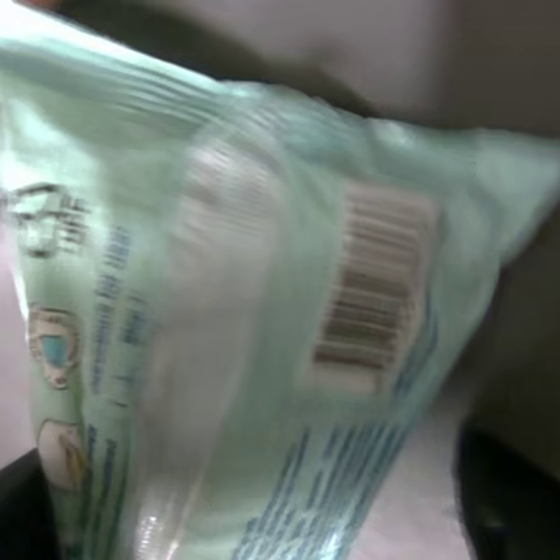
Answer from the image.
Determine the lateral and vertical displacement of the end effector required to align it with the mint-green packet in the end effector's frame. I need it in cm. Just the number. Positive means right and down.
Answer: (0.1, -4.4)
